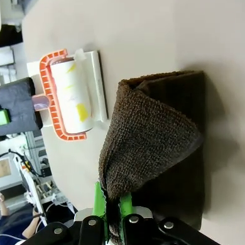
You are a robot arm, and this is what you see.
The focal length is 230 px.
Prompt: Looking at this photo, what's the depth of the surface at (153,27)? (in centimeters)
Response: 22.6cm

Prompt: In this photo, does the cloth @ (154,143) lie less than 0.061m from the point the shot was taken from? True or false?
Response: false

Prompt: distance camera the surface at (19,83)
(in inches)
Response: 12.9in

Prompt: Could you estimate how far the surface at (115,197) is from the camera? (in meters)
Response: 0.128m

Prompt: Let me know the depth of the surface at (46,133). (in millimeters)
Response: 711mm

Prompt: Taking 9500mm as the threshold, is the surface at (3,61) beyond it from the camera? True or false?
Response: false

